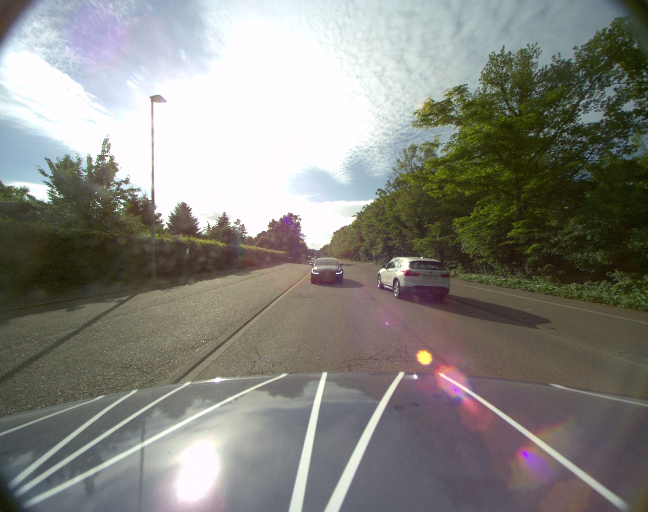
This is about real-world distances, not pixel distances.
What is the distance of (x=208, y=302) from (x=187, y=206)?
52486 millimetres

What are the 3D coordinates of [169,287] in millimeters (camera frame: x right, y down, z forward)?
(-6956, 1308, 10143)

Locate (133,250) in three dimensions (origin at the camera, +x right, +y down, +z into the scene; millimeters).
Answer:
(-8639, -352, 10265)

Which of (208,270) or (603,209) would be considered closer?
(603,209)

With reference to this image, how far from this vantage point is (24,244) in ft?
21.8

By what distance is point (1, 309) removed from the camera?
5.72 meters

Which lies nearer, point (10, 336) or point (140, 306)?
point (10, 336)

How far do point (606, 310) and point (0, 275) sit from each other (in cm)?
1785

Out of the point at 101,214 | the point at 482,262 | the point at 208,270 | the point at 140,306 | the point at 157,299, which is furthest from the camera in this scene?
the point at 208,270

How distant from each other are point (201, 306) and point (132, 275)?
6073mm

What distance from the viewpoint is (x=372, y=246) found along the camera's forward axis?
4702cm

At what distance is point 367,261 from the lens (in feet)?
158

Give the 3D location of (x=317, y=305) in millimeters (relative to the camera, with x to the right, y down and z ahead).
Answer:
(-256, 1580, 7745)

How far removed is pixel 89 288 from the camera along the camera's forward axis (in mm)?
8516

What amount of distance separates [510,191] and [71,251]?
1958 centimetres

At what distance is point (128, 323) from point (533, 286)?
14.8 metres

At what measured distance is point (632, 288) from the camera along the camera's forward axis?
7405mm

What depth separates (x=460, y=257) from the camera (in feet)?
58.7

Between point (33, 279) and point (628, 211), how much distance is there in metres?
20.6

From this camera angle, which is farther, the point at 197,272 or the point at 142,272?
the point at 197,272

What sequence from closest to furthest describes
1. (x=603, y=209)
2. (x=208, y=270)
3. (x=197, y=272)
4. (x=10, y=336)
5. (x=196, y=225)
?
1. (x=10, y=336)
2. (x=603, y=209)
3. (x=197, y=272)
4. (x=208, y=270)
5. (x=196, y=225)

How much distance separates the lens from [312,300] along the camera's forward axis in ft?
27.7

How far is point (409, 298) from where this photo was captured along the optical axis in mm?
7331
